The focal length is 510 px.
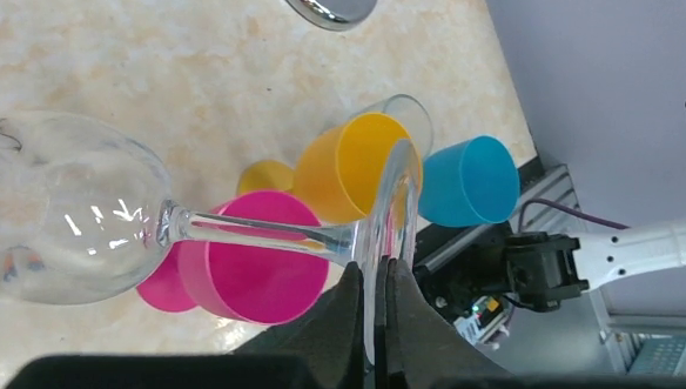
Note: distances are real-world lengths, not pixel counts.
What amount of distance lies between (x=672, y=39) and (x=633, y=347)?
56.3 centimetres

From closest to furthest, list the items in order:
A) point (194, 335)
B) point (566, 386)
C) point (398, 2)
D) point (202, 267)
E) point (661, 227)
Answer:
point (566, 386), point (202, 267), point (194, 335), point (661, 227), point (398, 2)

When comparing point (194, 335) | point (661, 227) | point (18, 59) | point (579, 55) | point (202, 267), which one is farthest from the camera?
point (579, 55)

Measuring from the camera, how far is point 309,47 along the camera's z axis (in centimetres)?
56.3

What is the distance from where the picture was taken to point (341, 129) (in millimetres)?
361

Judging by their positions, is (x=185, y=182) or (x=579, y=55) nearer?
(x=185, y=182)

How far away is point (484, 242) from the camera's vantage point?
67.1 centimetres

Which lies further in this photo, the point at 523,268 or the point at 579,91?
the point at 579,91

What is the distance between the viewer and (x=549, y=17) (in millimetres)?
782

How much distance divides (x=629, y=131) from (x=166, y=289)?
2.281 ft

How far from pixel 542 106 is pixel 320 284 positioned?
65.6 cm

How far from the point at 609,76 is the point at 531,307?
407mm

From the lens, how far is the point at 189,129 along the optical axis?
1.535 feet

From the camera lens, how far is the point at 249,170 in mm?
495

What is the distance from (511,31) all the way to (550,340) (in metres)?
0.505

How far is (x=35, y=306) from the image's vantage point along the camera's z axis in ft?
1.246

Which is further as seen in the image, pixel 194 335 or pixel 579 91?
pixel 579 91

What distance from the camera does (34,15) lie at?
0.407 meters

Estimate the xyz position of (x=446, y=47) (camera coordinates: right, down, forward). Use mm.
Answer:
(147, -206, 707)

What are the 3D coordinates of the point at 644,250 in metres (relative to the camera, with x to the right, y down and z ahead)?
(0.321, 0.060, 0.515)

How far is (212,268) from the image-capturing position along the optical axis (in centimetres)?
29.0

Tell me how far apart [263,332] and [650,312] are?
27.26 inches

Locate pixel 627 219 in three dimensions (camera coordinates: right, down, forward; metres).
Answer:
(0.476, 0.041, 0.811)
